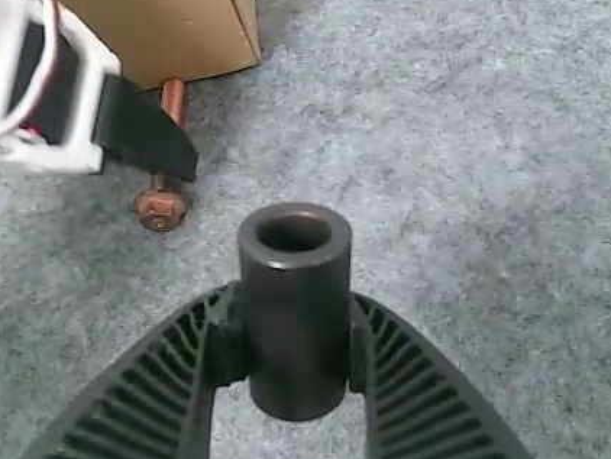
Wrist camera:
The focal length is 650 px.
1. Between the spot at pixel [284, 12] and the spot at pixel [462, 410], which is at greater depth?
spot at pixel [284, 12]
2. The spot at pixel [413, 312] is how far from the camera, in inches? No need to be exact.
9
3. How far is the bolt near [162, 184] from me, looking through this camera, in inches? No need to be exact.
10
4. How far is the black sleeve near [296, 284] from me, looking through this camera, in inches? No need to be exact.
4
